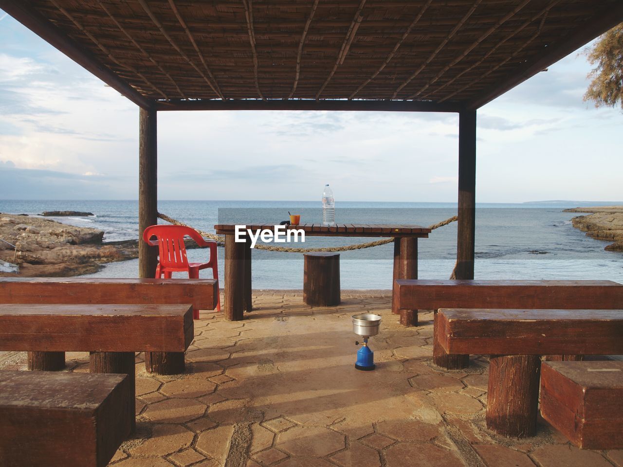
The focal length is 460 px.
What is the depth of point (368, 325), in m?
3.56
